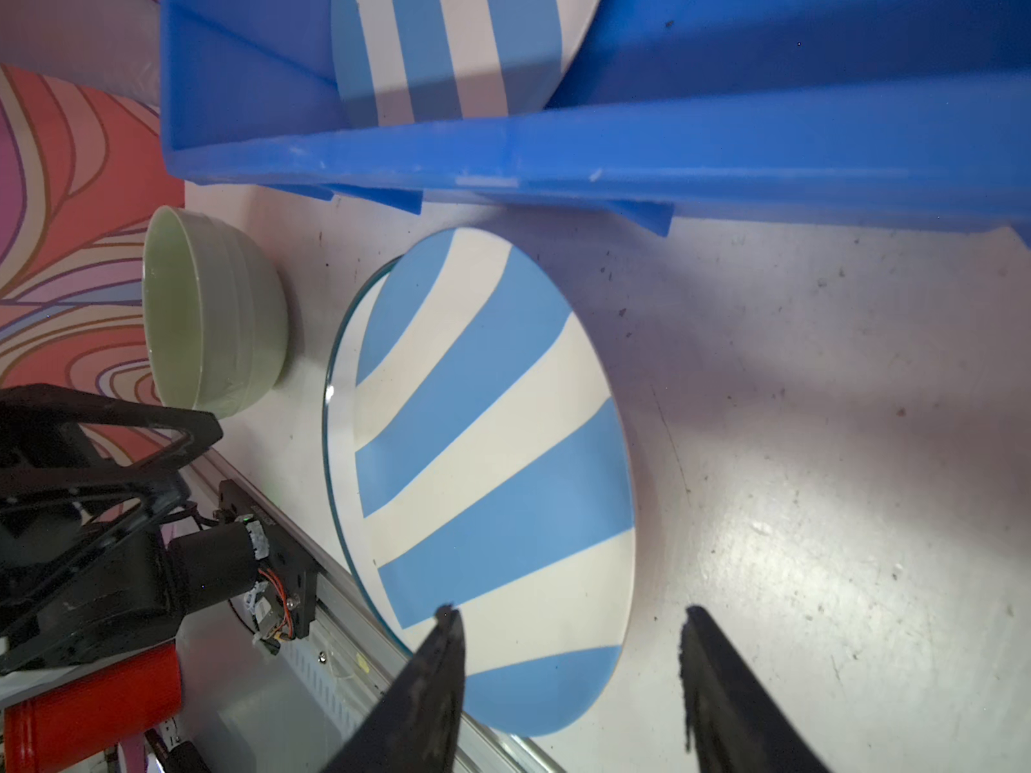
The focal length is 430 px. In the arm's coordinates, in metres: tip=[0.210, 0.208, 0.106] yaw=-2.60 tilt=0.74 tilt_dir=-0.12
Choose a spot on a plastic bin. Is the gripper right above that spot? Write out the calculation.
Plastic bin: at (1030, 116)
Spot straight below the gripper: (707, 512)
Offset right in the image ≈ 0.067 m
Offset up in the image ≈ 0.081 m
Image right, in the arm's axes = (cos(yaw), sin(yaw)) = (cos(-2.60), sin(-2.60)) = (-0.857, -0.516)
Image up, in the arm's axes = (-sin(yaw), cos(yaw)) = (0.516, -0.857)
Move = offset right * image right + offset up * image up = 0.067 * (-0.857, -0.516) + 0.081 * (0.516, -0.857) = (-0.016, -0.104) m
Goal = tip + move = (0.210, 0.208) + (-0.016, -0.104) = (0.194, 0.104) m
Length of the move = sqrt((-0.016)^2 + (-0.104)^2) = 0.105 m
Lined up (within 0.02 m)? 0.105 >= 0.02, so no
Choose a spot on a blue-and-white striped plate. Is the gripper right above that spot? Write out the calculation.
Blue-and-white striped plate: at (476, 455)
Spot straight below the gripper: (707, 512)
Offset right in the image ≈ -0.090 m
Offset up in the image ≈ 0.018 m
Image right, in the arm's axes = (cos(yaw), sin(yaw)) = (cos(-2.60), sin(-2.60)) = (-0.857, -0.516)
Image up, in the arm's axes = (-sin(yaw), cos(yaw)) = (0.516, -0.857)
Move = offset right * image right + offset up * image up = -0.090 * (-0.857, -0.516) + 0.018 * (0.516, -0.857) = (0.086, 0.031) m
Goal = tip + move = (0.210, 0.208) + (0.086, 0.031) = (0.296, 0.239) m
Length of the move = sqrt(0.086^2 + 0.031^2) = 0.091 m
Lined up (within 0.02 m)? 0.091 >= 0.02, so no
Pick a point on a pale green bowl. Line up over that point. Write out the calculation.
Pale green bowl: at (214, 296)
Spot straight below the gripper: (707, 512)
Offset right in the image ≈ -0.317 m
Offset up in the image ≈ 0.098 m
Image right, in the arm's axes = (cos(yaw), sin(yaw)) = (cos(-2.60), sin(-2.60)) = (-0.857, -0.516)
Image up, in the arm's axes = (-sin(yaw), cos(yaw)) = (0.516, -0.857)
Move = offset right * image right + offset up * image up = -0.317 * (-0.857, -0.516) + 0.098 * (0.516, -0.857) = (0.322, 0.080) m
Goal = tip + move = (0.210, 0.208) + (0.322, 0.080) = (0.532, 0.288) m
Length of the move = sqrt(0.322^2 + 0.080^2) = 0.332 m
Lined up before the move (within 0.02 m)? 0.332 >= 0.02, so no
